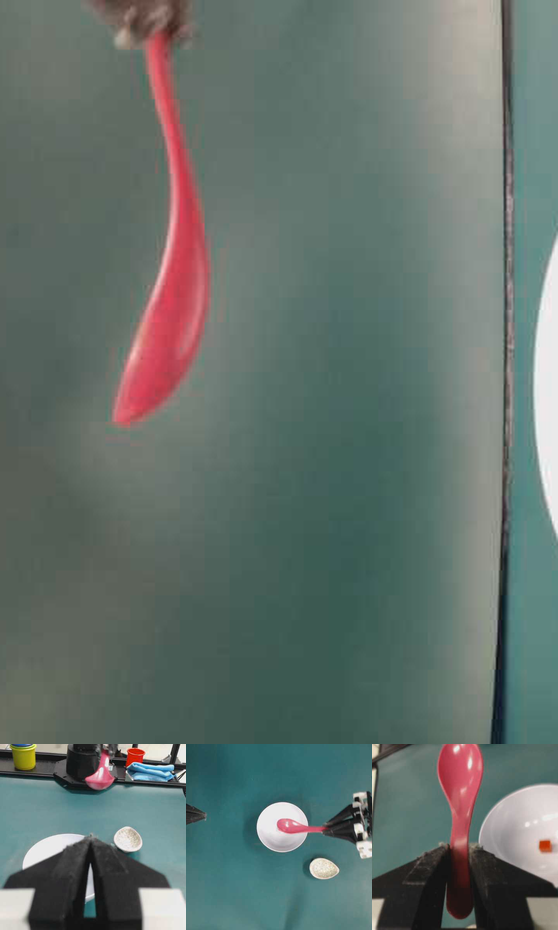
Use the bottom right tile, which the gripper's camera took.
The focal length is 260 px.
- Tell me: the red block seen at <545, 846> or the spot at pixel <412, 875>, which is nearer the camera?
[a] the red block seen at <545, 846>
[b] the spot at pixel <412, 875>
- b
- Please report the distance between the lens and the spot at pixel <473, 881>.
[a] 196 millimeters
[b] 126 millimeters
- b
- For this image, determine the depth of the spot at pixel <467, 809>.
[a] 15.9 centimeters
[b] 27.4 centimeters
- a
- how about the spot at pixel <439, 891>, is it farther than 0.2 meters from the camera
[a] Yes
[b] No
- b
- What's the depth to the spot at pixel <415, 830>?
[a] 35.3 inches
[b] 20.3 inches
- b
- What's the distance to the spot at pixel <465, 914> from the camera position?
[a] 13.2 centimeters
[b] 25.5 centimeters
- a
